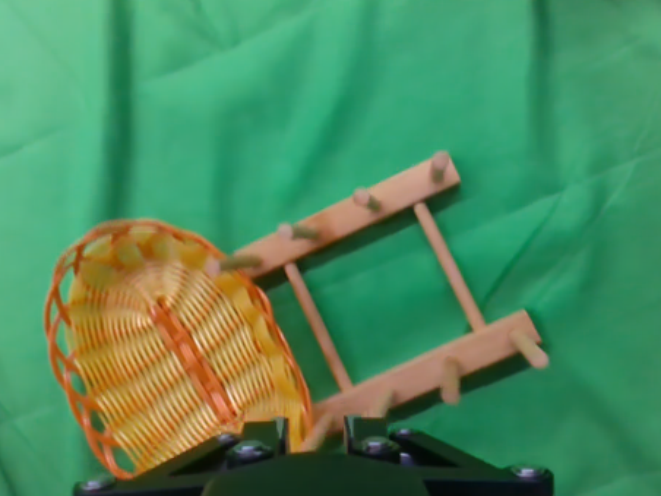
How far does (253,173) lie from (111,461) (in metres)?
0.211

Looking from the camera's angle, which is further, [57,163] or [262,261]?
[57,163]

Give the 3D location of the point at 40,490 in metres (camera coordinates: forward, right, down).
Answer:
(0.468, -0.205, 0.171)

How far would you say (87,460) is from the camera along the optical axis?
0.463 m

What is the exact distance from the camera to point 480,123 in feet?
1.398

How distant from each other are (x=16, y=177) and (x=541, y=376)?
1.268 ft

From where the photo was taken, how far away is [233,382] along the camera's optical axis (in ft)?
1.449

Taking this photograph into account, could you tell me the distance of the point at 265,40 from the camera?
1.473ft

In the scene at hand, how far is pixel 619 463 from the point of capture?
41.1 cm

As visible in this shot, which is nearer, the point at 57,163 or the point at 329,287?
the point at 329,287

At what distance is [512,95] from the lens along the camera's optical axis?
423 millimetres

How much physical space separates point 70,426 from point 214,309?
0.448ft

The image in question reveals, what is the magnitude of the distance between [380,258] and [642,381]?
17.7 centimetres

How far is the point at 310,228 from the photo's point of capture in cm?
42.4

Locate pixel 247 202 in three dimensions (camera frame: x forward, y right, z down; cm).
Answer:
(45.0, -5.6, -3.1)

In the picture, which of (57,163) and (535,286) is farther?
(57,163)

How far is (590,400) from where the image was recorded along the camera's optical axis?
0.414 metres

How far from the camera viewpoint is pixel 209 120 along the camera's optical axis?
45.4 centimetres

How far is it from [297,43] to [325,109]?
49mm

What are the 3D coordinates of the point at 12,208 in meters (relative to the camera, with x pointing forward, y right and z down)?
(0.476, -0.229, -0.028)

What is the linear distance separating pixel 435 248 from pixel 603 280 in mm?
105
